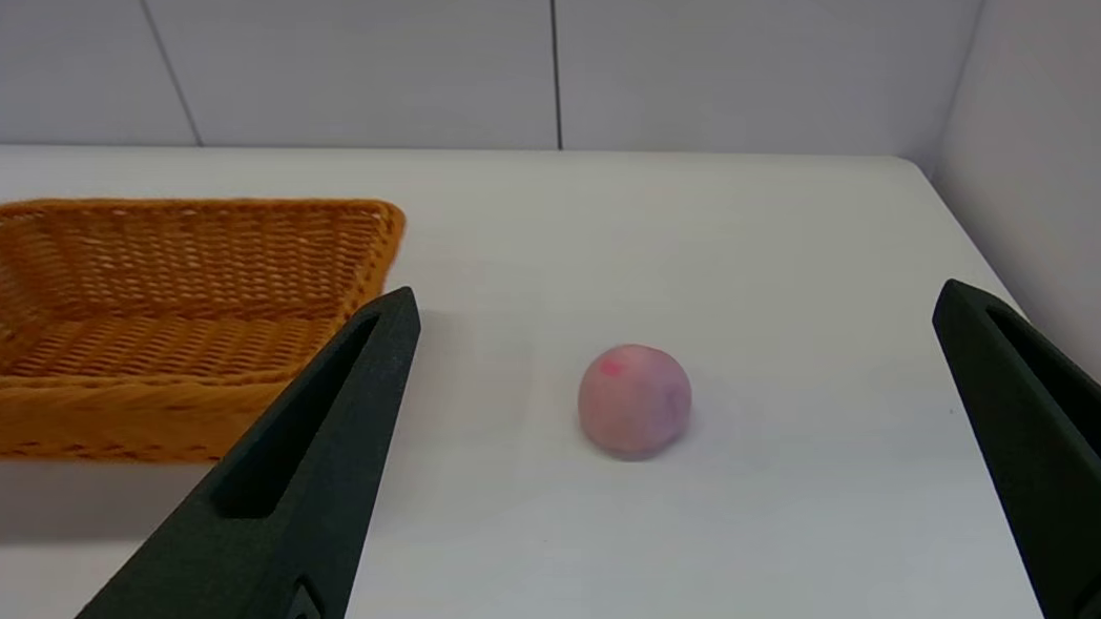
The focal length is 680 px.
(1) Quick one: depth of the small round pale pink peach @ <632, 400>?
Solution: Around 33 cm.
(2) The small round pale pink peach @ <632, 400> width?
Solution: Something like 6 cm.
